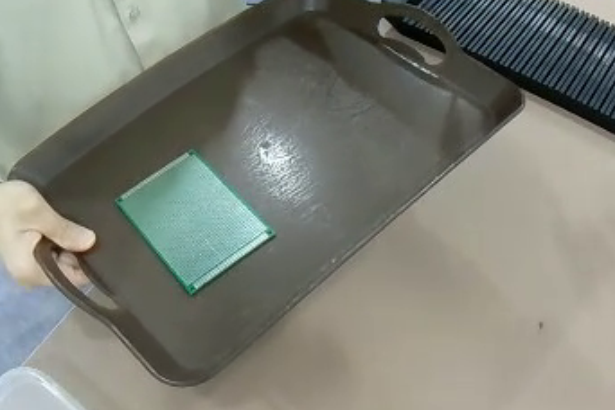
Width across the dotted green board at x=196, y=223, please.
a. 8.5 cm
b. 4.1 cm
a

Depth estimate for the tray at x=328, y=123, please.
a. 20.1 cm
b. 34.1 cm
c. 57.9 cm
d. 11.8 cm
c

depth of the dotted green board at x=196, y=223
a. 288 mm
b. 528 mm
b

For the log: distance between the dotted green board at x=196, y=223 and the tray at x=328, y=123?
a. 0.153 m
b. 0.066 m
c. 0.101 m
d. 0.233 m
a

